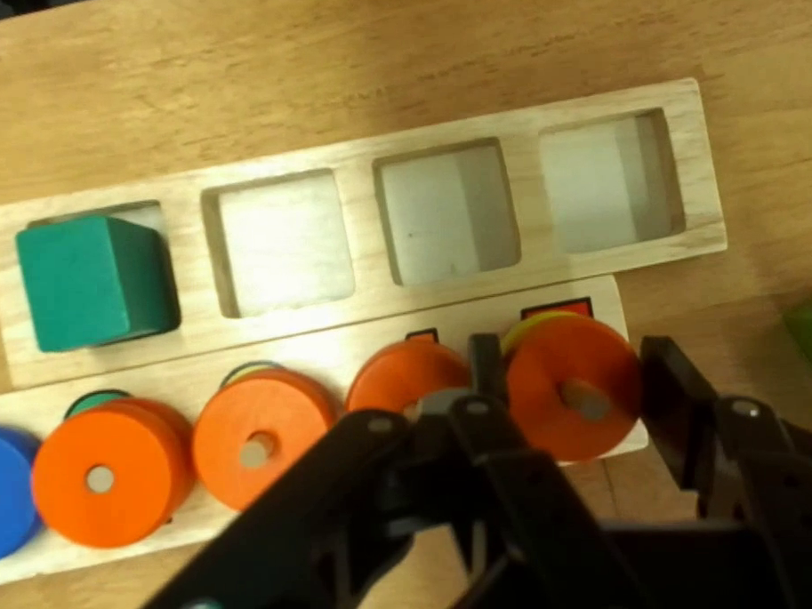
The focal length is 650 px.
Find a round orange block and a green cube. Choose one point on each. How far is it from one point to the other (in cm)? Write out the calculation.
Round orange block: pixel (550, 381), depth: about 16.6 cm
Green cube: pixel (92, 281), depth: about 16.5 cm
Offset across the image: about 11.8 cm
Depth offset = 16.6 - 16.5 = 0.1 cm
Distance = sqrt(offset across the image^2 + depth offset^2) = sqrt(11.8^2 + 0.1^2) = 11.8 cm
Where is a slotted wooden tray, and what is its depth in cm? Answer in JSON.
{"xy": [359, 272], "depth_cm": 19.1}
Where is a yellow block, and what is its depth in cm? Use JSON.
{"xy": [520, 329], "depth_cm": 17.7}
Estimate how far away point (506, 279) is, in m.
0.193
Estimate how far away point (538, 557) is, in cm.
7.9
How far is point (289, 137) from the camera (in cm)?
20.3
